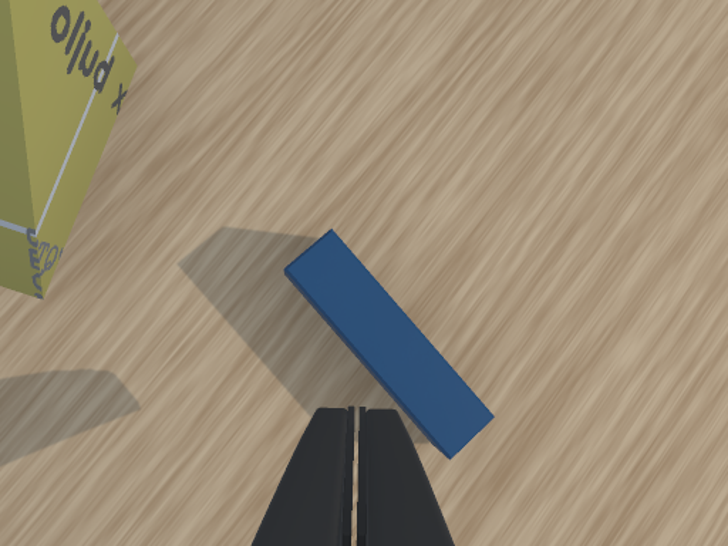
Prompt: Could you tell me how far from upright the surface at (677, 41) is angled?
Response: 90°

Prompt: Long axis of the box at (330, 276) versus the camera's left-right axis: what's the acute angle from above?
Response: 49°

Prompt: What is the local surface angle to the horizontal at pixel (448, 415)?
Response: 0°

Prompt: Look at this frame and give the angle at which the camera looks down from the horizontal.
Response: 81°

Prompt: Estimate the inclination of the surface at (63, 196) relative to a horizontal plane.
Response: 90°

